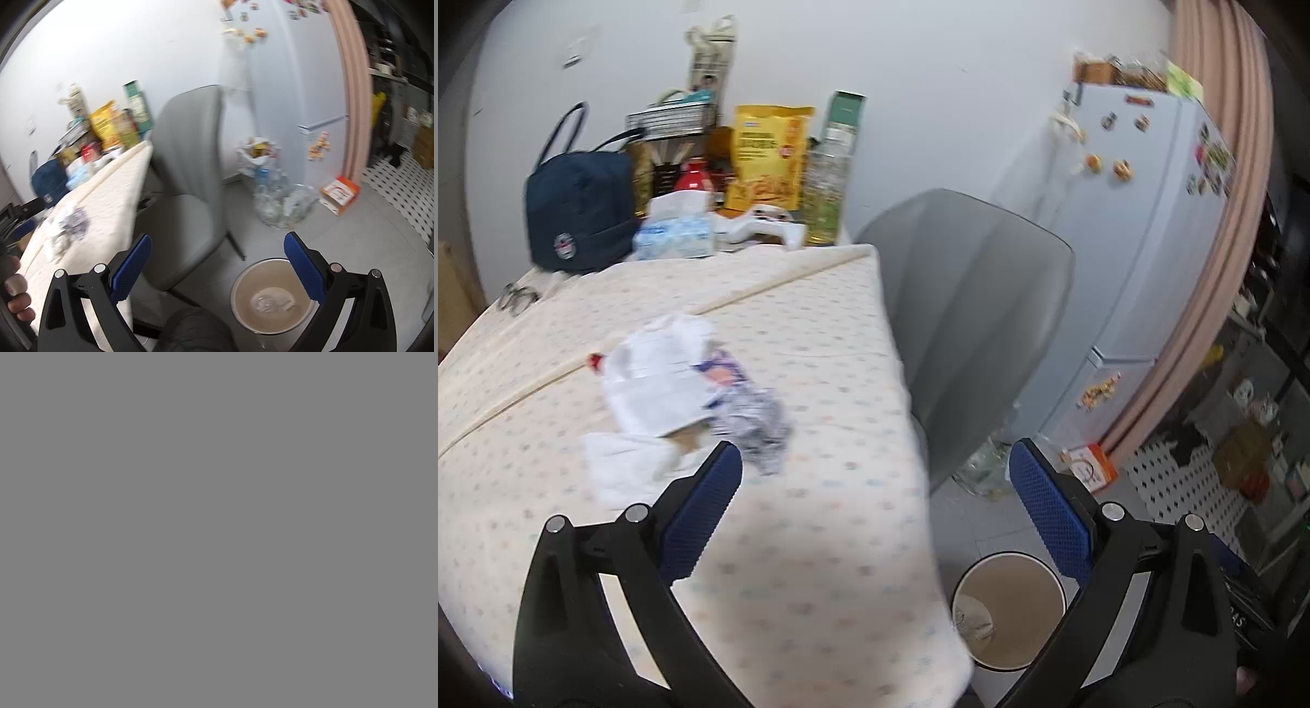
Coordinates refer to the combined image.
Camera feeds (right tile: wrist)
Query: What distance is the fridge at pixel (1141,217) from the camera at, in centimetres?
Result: 65.1 centimetres
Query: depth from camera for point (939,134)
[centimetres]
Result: 90.4 centimetres
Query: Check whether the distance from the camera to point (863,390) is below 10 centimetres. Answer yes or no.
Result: No
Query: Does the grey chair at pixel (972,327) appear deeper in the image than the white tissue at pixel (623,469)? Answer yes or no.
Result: Yes
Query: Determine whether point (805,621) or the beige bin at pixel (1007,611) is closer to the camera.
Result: Point (805,621)
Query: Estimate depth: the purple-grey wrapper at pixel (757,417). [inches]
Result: 8.0 inches
